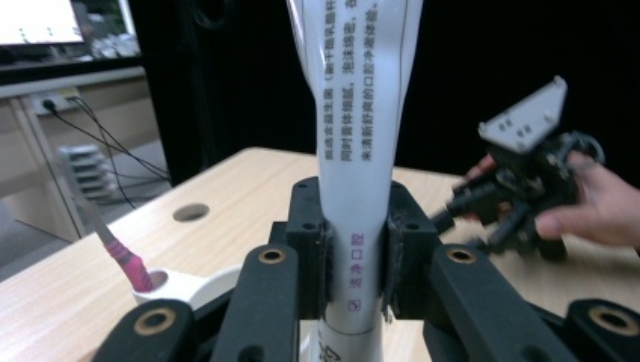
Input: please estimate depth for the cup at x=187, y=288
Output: 191 mm
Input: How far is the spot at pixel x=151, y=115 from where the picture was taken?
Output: 1595 mm
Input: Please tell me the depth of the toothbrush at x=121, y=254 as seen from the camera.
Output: 181 mm
